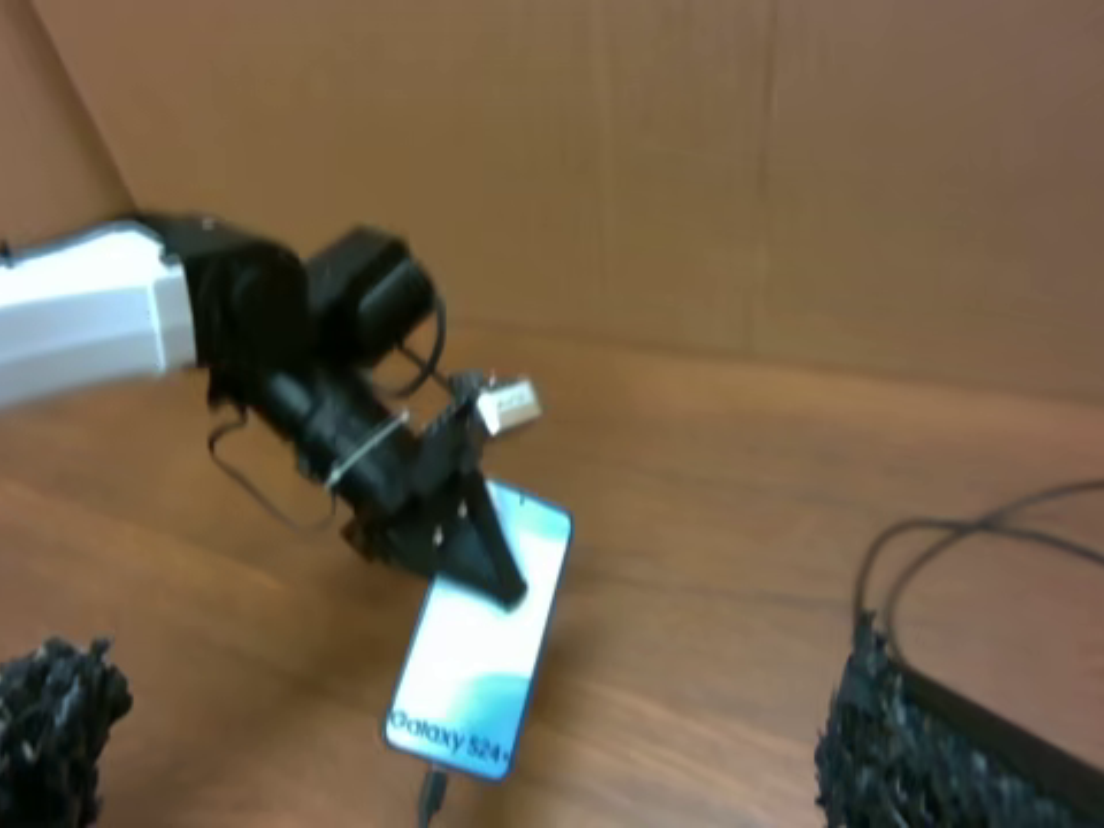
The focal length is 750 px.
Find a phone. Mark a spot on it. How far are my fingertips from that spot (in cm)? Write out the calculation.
Where the fingertips would meet: pixel (475, 684), depth ≈ 9.5 cm
Phone: pixel (454, 721), depth ≈ 40.2 cm
Forward = object depth − fingertip depth = 40.2 − 9.5 = 30.7 cm
Right of the fingertips ≈ -1.2 cm
Down from the fingertips ≈ 13.3 cm
Straight-line distance = √(forward² + right² + down²) = √(30.7² + (-1.2)² + 13.3²) = 33.5 cm
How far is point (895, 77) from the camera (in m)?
0.545
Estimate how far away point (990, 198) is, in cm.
57.3
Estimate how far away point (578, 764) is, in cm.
49.4
